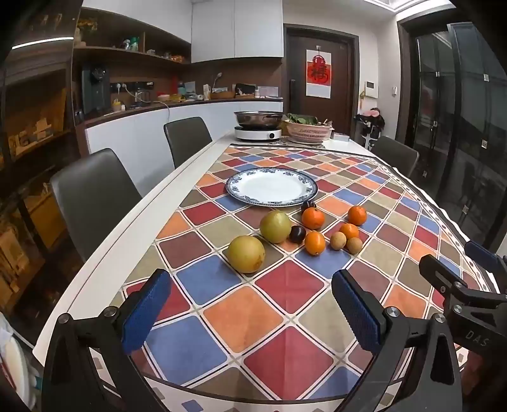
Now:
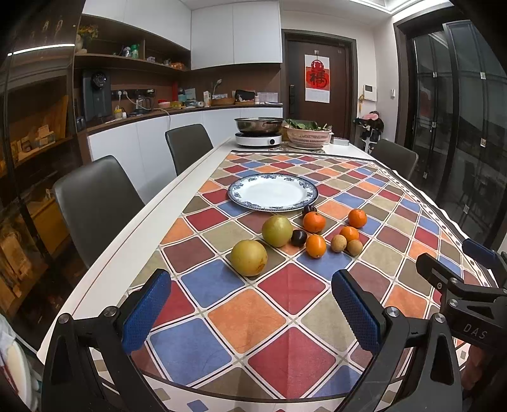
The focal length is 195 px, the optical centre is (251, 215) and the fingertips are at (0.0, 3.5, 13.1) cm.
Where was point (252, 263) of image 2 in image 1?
[249, 260]
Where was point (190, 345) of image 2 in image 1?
[185, 343]
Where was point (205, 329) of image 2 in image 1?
[200, 328]
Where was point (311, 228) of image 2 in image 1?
[310, 224]
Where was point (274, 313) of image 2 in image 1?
[271, 312]
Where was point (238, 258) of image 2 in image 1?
[235, 254]
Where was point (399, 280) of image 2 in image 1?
[398, 279]
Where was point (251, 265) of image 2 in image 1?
[249, 262]
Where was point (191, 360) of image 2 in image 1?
[185, 359]
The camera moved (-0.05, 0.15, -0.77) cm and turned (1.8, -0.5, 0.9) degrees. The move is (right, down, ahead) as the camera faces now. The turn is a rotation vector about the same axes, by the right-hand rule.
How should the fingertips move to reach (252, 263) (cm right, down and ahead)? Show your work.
Match in image 1: (249, 260)
Lens distortion: small
Without the rotation = (249, 260) rotated by (-1.8, 0.5, -0.9) degrees = (251, 267)
Disparity in y = 267 - 263 = 4 px, too small to triangulate
Depth: about 23.6 cm
Right of the camera: about 0.1 cm
Down from the camera: about 6.0 cm
From the fingertips = (right, down, depth) - fingertips = (0.1, 6.0, 23.6) - (0.0, 3.5, 13.1) = (0.1, 2.5, 10.5) cm
Between the fingers? no
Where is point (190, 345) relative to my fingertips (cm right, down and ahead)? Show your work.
Match in image 1: (185, 343)
Lens distortion: too large to triangulate
Depth: about 16.9 cm
Right of the camera: about -6.6 cm
Down from the camera: about 14.0 cm
From the fingertips = (right, down, depth) - fingertips = (-6.6, 14.0, 16.9) - (0.0, 3.5, 13.1) = (-6.6, 10.5, 3.8) cm
Between the fingers? no
